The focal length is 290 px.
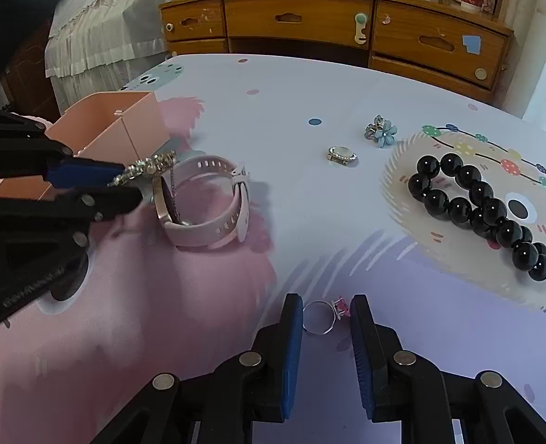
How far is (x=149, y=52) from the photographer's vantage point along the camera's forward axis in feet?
3.432

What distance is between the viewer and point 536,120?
0.267 m

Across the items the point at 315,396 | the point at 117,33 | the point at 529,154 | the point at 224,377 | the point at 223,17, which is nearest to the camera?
the point at 224,377

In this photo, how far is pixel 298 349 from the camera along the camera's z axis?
3.73 inches

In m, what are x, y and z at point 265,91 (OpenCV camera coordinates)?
(-0.012, -0.136, 0.278)

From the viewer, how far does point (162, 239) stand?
169mm

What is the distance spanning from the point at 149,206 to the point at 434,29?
0.733m

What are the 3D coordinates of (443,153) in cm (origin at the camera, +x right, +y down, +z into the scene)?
(13.2, -5.6, 19.1)

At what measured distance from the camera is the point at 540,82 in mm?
238

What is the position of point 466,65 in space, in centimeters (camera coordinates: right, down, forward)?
(46.5, -41.2, 51.7)

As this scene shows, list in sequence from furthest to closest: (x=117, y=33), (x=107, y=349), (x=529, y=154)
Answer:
(x=117, y=33), (x=529, y=154), (x=107, y=349)

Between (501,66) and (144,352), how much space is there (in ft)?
2.750

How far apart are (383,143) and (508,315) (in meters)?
0.149

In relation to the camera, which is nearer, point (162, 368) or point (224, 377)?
point (224, 377)

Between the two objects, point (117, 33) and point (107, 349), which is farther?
point (117, 33)

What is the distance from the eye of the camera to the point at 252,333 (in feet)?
0.417

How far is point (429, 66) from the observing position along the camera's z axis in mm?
583

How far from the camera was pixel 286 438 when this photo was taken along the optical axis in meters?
0.094

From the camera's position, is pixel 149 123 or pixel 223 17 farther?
pixel 223 17

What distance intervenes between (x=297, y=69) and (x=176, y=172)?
8.48 inches

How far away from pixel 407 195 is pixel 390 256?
0.164ft

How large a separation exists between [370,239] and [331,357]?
0.069 metres

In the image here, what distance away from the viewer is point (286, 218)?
167mm
